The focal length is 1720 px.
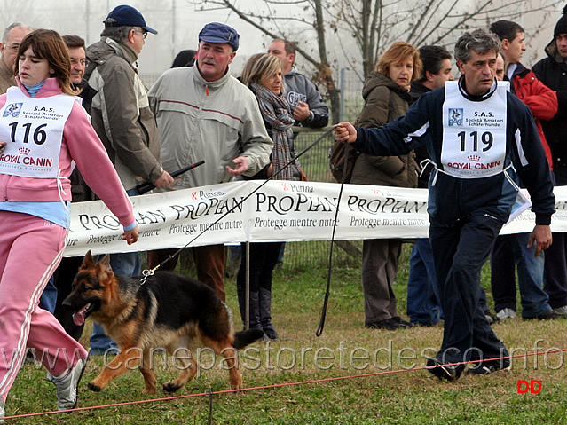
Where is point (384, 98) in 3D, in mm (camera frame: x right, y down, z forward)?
(955, -1073, 16281)

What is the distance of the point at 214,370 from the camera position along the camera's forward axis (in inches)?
506

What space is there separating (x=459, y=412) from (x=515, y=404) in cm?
49

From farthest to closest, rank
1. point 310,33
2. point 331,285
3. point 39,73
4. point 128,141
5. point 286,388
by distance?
point 310,33 → point 331,285 → point 128,141 → point 286,388 → point 39,73

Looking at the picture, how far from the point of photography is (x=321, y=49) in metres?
29.0

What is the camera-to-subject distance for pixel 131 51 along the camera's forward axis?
546 inches

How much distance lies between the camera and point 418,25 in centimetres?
2928

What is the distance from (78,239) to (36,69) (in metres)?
4.85

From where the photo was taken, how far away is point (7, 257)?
9.23 meters

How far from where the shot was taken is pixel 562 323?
55.4 feet

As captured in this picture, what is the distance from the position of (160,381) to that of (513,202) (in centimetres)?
279

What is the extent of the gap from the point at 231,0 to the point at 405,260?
20.3 ft

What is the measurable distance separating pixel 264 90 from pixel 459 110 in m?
4.46

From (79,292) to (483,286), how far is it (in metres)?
11.9

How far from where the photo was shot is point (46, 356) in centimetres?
981

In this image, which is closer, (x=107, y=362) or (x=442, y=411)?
(x=442, y=411)

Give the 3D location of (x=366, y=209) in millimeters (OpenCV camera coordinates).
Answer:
(804, -26, 16797)

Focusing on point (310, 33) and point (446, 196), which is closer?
point (446, 196)

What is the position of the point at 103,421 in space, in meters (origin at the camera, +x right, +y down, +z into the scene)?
(-1.01, 1.18, 9.71)

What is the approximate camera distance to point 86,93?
13.4m

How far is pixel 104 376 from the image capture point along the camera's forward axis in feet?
34.8

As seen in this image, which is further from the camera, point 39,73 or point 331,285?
point 331,285

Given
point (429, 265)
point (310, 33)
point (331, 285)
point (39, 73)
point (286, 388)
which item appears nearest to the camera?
point (39, 73)
